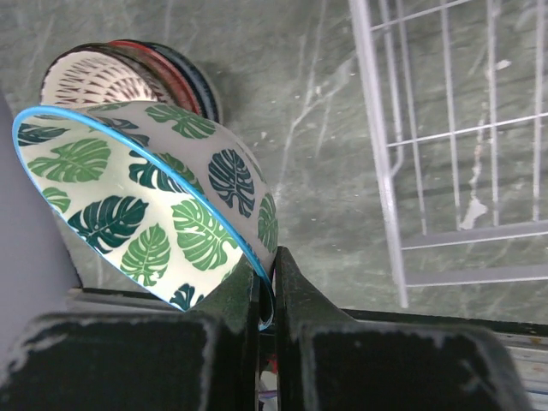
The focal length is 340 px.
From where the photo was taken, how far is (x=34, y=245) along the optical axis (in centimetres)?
46.4

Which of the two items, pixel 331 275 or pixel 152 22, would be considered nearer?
pixel 152 22

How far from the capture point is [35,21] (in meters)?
0.340

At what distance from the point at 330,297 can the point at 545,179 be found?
23.6cm

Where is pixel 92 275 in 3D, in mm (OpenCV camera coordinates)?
(-264, 98, 485)

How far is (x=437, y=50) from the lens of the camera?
26.4 cm

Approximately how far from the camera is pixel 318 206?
0.348m

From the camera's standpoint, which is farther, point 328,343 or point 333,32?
point 333,32

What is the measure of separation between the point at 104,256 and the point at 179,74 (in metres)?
0.133

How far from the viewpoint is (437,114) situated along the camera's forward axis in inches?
11.18

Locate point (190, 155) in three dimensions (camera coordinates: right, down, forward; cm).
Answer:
(-2.4, -1.5, 9.8)

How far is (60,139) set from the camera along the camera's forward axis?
0.442 ft

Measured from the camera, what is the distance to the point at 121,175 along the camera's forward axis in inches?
6.66

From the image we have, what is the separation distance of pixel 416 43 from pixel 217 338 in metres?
0.299

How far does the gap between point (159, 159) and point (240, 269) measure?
4.7 cm

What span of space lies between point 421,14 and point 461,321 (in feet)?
1.005

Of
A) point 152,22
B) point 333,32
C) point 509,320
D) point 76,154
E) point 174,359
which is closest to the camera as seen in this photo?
point 174,359

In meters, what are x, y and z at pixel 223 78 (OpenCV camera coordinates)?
(-0.047, -0.123, 0.317)

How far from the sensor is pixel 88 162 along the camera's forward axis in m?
0.153

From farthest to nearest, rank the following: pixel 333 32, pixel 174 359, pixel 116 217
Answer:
pixel 333 32, pixel 116 217, pixel 174 359

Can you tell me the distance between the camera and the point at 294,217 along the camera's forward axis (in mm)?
361

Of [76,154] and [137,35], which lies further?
[137,35]

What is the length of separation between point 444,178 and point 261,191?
246mm
